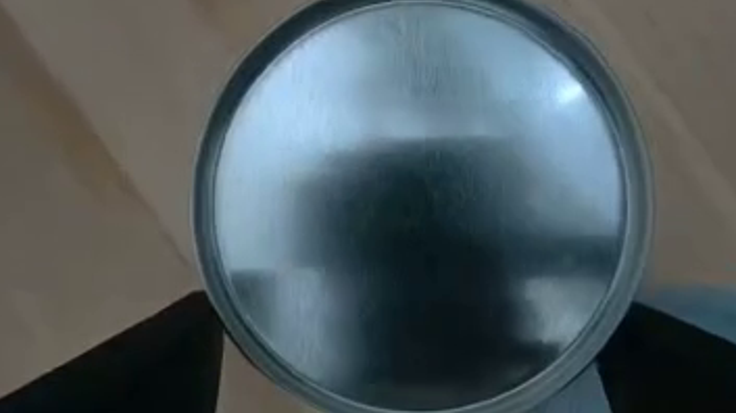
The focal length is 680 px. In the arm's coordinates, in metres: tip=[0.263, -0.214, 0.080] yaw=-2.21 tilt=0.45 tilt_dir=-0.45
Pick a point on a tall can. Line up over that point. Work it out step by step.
Tall can: at (420, 203)
Going straight down, the gripper lands at: (425, 333)
Offset right in the picture ~ -0.001 m
Offset up in the picture ~ 0.019 m
Picture right, in the arm's axes = (cos(yaw), sin(yaw)) = (cos(-2.21), sin(-2.21)) = (-0.597, -0.803)
Picture up, in the arm's axes = (-sin(yaw), cos(yaw)) = (0.803, -0.597)
Move = offset right * picture right + offset up * picture up = -0.001 * (-0.597, -0.803) + 0.019 * (0.803, -0.597) = (0.016, -0.011) m
Goal = tip + move = (0.263, -0.214) + (0.016, -0.011) = (0.279, -0.225) m
Distance to move = sqrt(0.016**2 + (-0.011)**2) = 0.019 m
Lined up to begin with (within 0.02 m)? 0.019 < 0.02, so yes
